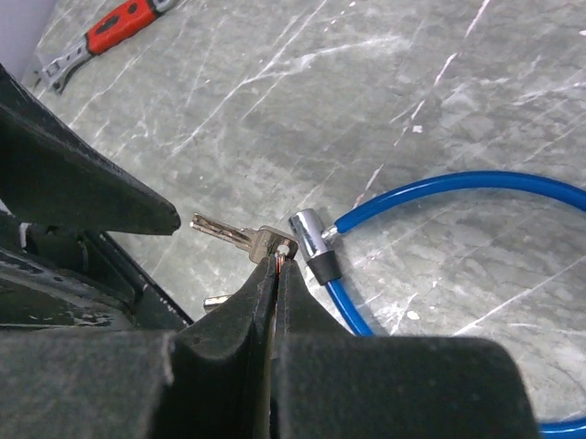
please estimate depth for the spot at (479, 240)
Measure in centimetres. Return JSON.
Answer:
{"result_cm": 28.1}
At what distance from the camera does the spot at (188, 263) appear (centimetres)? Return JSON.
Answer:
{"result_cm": 39.3}
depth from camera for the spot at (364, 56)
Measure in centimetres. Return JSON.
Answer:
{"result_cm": 33.0}
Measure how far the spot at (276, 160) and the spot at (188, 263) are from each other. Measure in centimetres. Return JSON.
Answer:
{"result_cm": 13.6}
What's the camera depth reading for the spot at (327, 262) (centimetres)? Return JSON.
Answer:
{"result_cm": 30.7}
